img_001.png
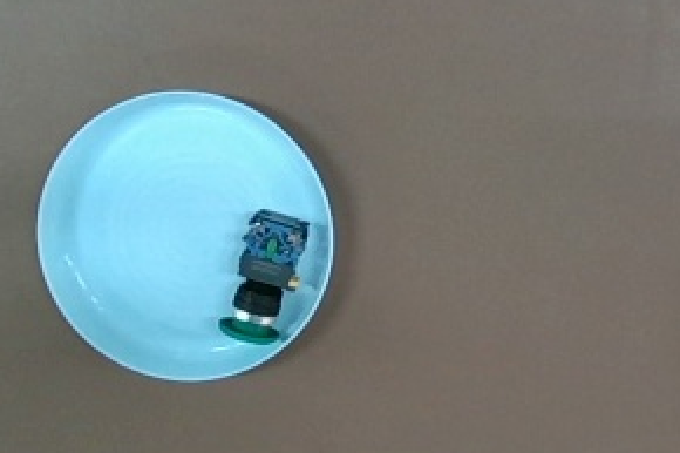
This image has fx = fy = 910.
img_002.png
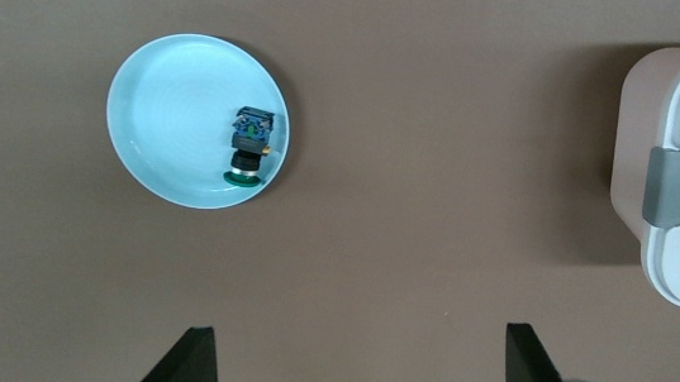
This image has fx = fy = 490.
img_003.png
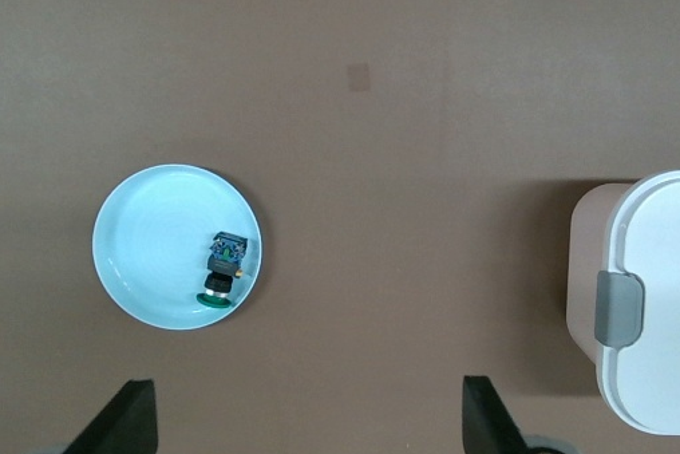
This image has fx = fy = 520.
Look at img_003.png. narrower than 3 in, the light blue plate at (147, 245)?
no
